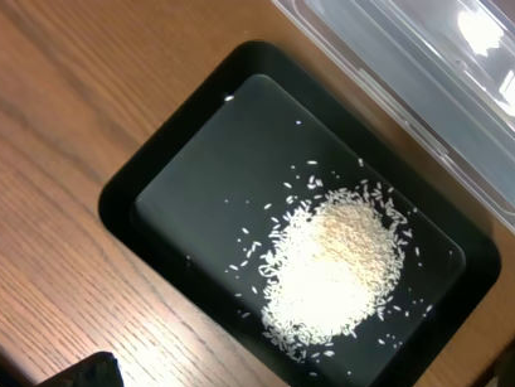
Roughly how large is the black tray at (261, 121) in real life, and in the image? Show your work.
True size: about 28.7 cm
Edges: (169, 119), (439, 350)
Size in the image = sqrt((439 - 169)^2 + (350 - 119)^2) = 355 px
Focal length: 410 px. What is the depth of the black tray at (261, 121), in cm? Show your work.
Depth = focal length * true size / size in the image = 410 * 28.7 / 355 = 33.1 cm
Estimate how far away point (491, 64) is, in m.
0.371
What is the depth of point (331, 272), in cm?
34.7
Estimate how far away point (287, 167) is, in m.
0.349
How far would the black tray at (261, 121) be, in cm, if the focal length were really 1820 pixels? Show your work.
Depth = focal length * true size / size in the image = 1820 * 28.7 / 355 = 147.1 cm
